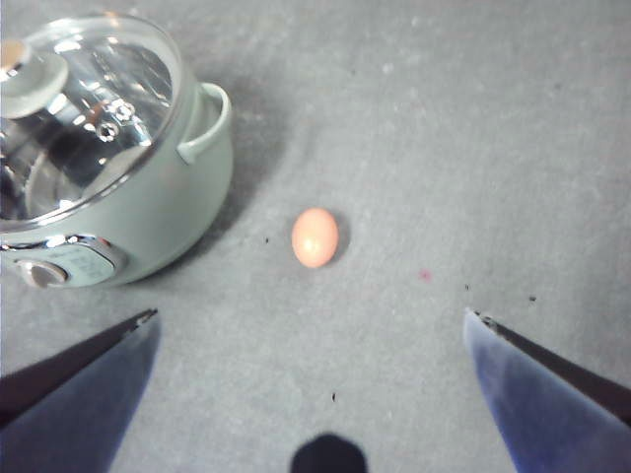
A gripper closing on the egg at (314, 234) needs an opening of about 4.2 cm.
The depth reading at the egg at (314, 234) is 39.4 cm.
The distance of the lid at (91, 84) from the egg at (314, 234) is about 26.0 cm.
